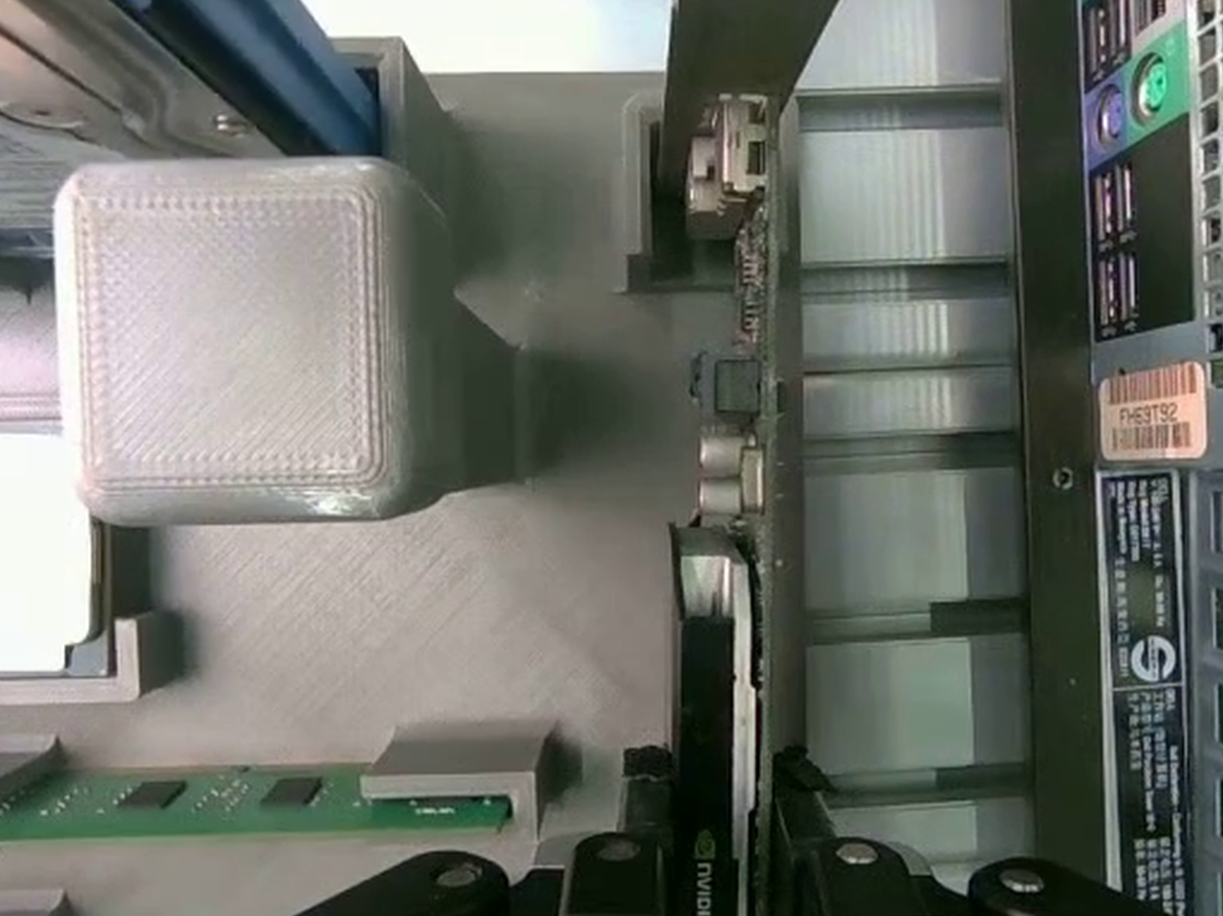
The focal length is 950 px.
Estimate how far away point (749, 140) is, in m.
0.13
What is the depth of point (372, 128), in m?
0.17
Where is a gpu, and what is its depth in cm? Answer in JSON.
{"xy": [715, 619], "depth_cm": 13.6}
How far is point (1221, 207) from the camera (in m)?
0.16
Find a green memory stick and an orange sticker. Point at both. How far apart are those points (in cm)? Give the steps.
Green memory stick: pixel (224, 802), depth ≈ 19.9 cm
Orange sticker: pixel (1157, 411), depth ≈ 18.1 cm
Gap in the image plane ≈ 20.6 cm
Depth gap = 19.9 − 18.1 = 1.8 cm
Total distance = √(gap in the image plane² + depth gap²) = √(20.6² + 1.8²) = 20.7 cm
